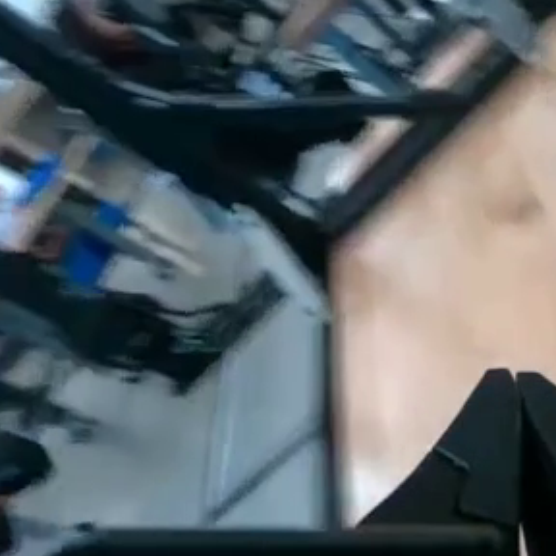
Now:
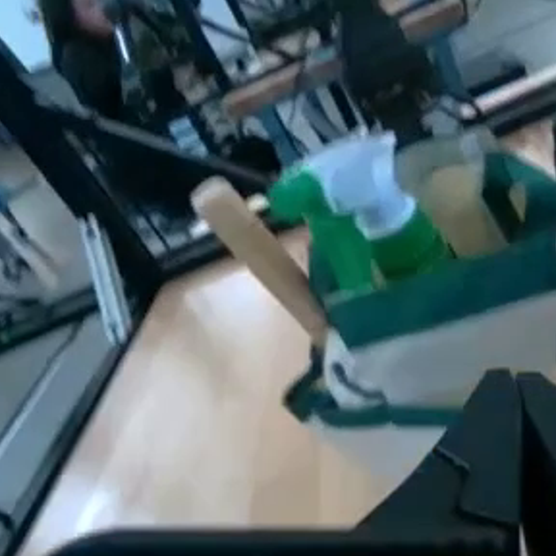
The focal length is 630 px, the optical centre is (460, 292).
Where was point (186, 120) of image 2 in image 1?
[255, 74]
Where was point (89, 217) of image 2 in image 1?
[236, 206]
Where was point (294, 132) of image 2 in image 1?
[364, 44]
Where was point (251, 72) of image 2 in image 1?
out of view
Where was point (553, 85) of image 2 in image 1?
out of view
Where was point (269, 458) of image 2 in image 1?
out of view
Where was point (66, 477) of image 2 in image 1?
[349, 482]
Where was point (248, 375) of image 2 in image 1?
[493, 322]
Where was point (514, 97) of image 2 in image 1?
out of view
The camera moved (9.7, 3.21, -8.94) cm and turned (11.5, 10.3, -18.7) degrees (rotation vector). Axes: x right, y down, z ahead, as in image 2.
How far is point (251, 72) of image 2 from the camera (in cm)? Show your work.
Match in image 1: out of view, so can't triangulate
Depth by eye: about 207.0 cm
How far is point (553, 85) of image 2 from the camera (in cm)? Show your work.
Match in image 1: out of view, so can't triangulate
Depth by eye: about 77.0 cm
